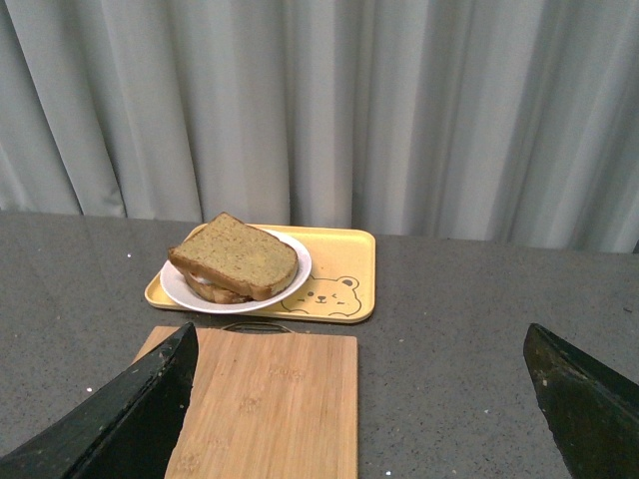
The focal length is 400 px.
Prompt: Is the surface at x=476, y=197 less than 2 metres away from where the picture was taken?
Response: yes

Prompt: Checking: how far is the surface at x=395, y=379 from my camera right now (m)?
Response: 0.428

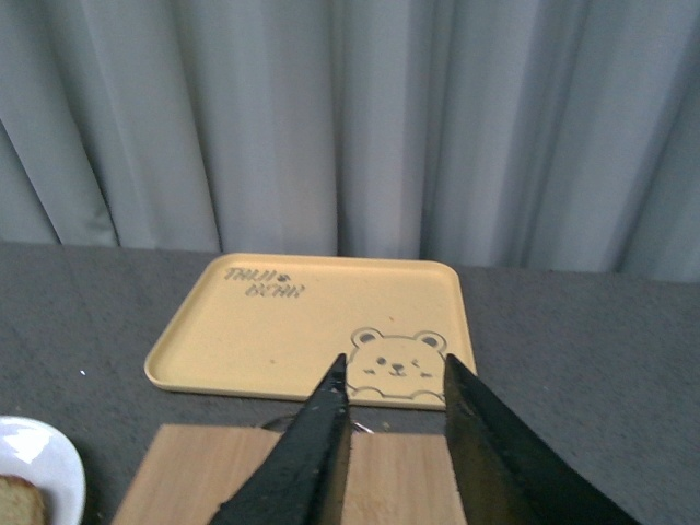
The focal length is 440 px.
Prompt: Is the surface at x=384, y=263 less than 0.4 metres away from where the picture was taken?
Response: no

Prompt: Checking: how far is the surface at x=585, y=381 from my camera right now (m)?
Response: 0.410

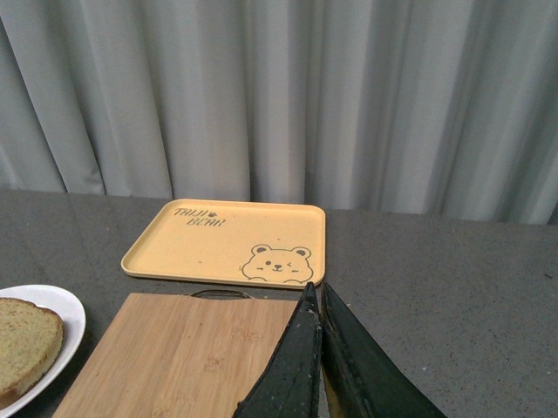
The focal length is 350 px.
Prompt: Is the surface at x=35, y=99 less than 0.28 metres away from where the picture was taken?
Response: no

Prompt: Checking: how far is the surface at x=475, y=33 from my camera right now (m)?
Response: 0.535

